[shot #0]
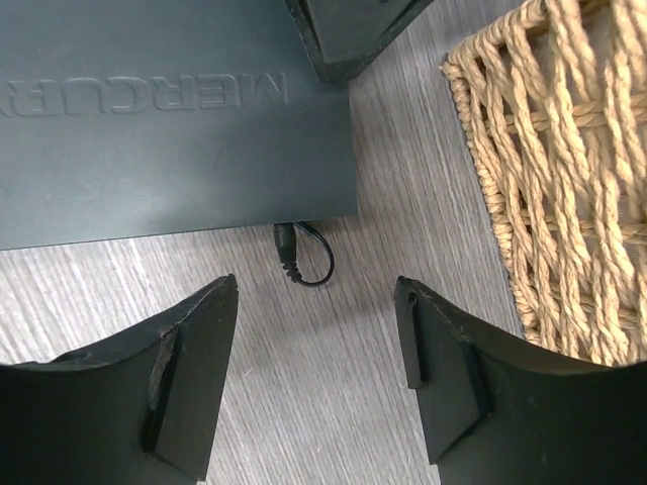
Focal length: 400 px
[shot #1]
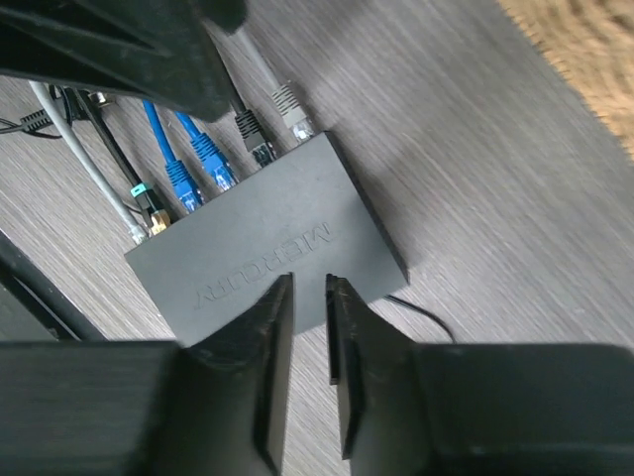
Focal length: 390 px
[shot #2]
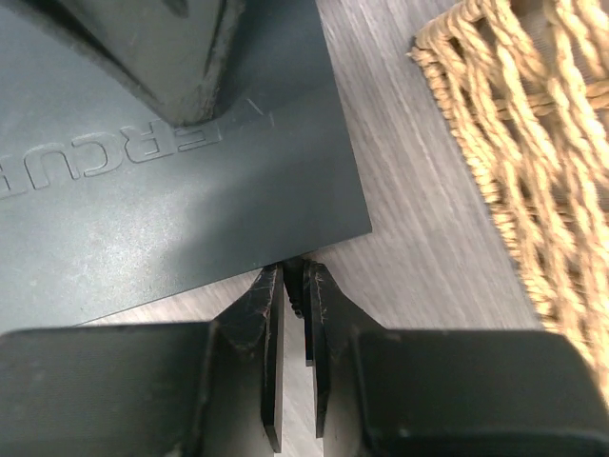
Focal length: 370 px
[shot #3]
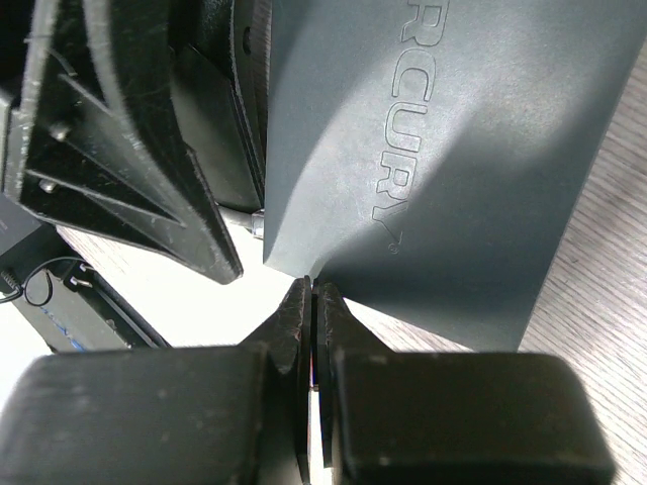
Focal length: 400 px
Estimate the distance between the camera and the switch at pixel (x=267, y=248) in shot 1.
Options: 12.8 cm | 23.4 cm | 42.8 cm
23.4 cm
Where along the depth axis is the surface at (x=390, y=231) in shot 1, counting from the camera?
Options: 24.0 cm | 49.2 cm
24.0 cm
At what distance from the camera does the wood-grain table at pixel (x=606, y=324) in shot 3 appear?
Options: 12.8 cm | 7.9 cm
12.8 cm
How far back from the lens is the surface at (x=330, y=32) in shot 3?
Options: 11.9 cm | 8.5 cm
11.9 cm
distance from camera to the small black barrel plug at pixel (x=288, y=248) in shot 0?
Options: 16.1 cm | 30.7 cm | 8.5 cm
16.1 cm
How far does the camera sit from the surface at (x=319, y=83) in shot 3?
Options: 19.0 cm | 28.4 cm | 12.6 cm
12.6 cm
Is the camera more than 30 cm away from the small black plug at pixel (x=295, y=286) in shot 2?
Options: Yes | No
No
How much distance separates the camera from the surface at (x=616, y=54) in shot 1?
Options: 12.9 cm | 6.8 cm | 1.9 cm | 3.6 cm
12.9 cm
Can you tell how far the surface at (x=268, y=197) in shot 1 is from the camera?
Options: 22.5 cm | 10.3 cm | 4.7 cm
22.5 cm
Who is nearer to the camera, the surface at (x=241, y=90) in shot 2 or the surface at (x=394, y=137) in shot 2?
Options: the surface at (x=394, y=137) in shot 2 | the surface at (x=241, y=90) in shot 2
the surface at (x=241, y=90) in shot 2
